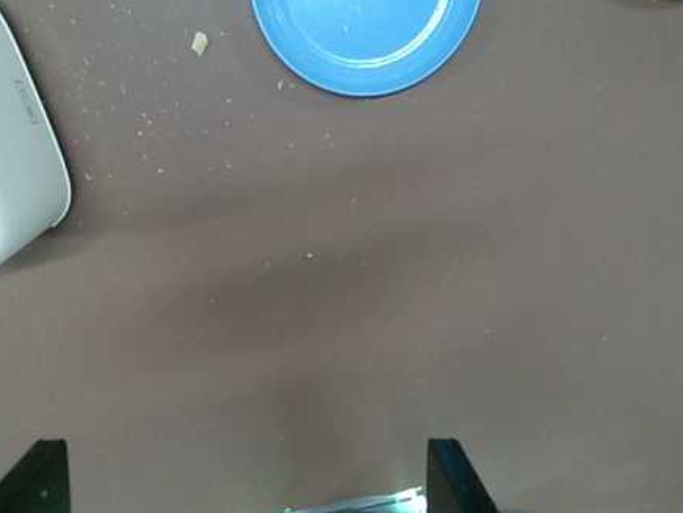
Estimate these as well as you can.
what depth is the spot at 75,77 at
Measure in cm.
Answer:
The spot at 75,77 sits about 52.7 cm away.
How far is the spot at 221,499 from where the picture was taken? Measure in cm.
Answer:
Its depth is about 70.7 cm.
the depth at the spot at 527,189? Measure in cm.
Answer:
Looks like 60.7 cm.
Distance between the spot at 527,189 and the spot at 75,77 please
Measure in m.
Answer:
Roughly 0.441 m in a straight line.
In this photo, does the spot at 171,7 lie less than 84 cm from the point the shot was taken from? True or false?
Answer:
true
